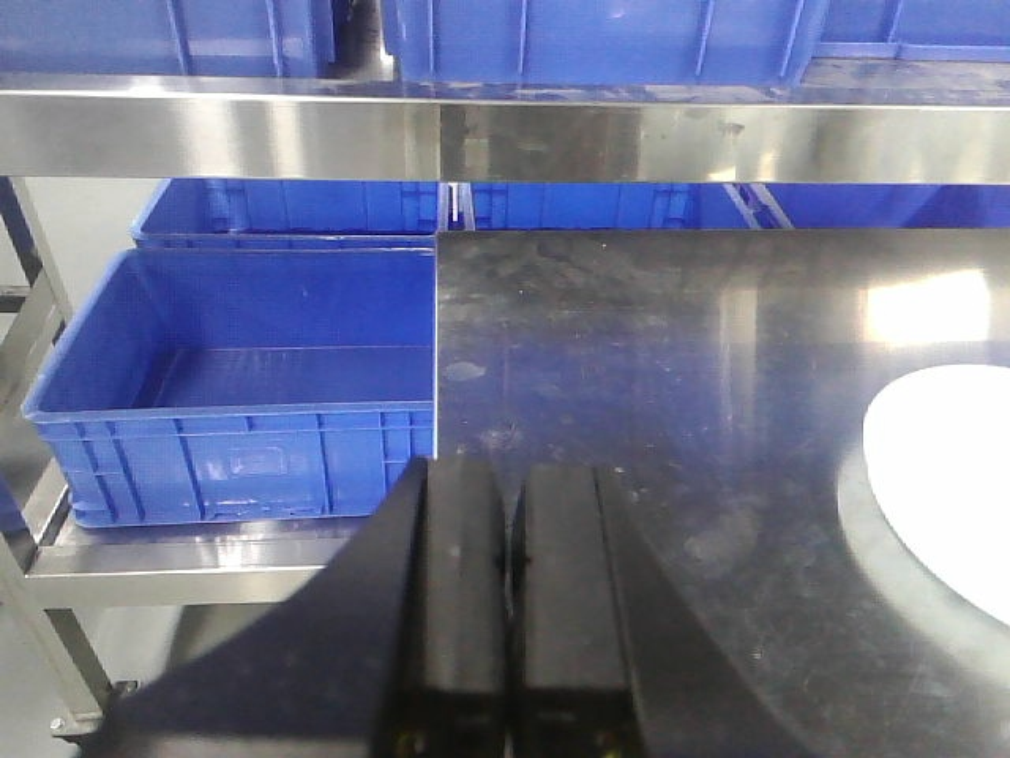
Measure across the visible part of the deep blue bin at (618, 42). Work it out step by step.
Physical size ≈ 30.7 cm
Opposite edges: (387, 42), (816, 42)
Size in pixels = 816 − 387 = 429 px
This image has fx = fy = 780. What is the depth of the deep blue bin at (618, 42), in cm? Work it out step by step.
Depth = focal length × physical size / size in pixels = 780 × 30.7 / 429 = 55.8 cm
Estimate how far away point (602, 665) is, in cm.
7.6
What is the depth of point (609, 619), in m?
0.08
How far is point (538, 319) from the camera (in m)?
0.51
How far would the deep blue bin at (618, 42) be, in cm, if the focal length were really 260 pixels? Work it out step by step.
Depth = focal length × physical size / size in pixels = 260 × 30.7 / 429 = 18.6 cm
